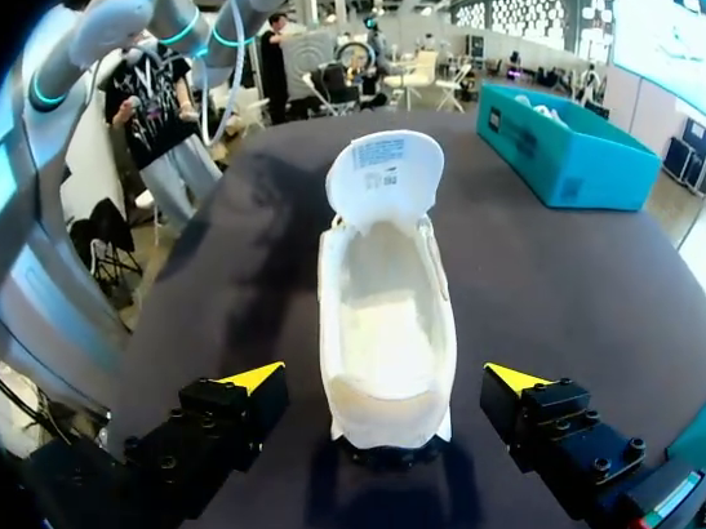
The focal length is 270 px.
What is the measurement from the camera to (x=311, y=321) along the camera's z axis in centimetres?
27.1

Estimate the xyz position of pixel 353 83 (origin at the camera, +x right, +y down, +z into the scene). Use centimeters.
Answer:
(-5.6, -188.1, 237.7)

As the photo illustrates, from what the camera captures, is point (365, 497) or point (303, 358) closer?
point (365, 497)

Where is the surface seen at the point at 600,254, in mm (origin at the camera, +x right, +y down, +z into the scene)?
(355, -17, 272)

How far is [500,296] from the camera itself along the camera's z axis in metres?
0.260

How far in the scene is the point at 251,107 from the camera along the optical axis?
3323mm

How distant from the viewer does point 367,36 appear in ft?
7.668

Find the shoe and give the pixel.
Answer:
[389, 327]

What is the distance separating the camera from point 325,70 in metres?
2.058

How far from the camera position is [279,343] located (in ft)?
0.847

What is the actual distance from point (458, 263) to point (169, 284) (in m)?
0.404

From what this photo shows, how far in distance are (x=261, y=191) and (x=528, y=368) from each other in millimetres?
495

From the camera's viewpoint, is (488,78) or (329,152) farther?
(488,78)

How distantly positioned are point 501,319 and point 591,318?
0.122 m

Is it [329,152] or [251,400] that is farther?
[329,152]

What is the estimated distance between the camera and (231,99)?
31.2 centimetres

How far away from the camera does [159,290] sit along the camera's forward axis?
33.5 centimetres

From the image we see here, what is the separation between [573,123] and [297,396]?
0.881m
